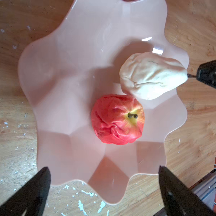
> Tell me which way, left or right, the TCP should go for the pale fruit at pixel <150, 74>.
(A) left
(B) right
B
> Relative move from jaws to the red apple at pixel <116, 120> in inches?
Right by 0.6 in / up by 0.3 in / forward by 2.2 in.
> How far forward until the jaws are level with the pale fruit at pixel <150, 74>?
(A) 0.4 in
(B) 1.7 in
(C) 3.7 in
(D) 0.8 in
C
